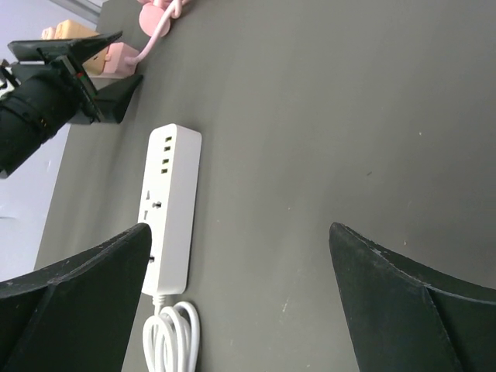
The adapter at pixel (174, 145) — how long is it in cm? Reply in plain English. Probably 15.5 cm.
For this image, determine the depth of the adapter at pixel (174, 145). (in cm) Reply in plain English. Estimated at 27.8 cm.
